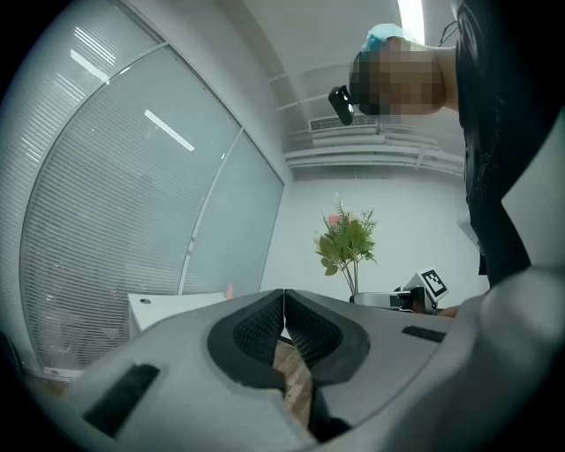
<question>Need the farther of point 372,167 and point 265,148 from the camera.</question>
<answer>Point 372,167.</answer>
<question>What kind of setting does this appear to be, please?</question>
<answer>An indoor, office-like room.</answer>
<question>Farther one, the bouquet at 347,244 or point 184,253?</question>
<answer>Point 184,253.</answer>
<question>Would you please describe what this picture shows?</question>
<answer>A fisheye view past a gripper's dark jaws shows a person with a blurred face on the right, a leafy arrangement with a pink flower, and glass partitions with blinds on the left.</answer>
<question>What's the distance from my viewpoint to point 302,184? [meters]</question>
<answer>2.13 m.</answer>
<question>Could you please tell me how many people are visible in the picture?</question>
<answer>One person.</answer>
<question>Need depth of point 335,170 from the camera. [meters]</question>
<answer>2.04 m.</answer>
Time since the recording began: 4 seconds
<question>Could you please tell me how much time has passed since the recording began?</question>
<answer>4 seconds.</answer>
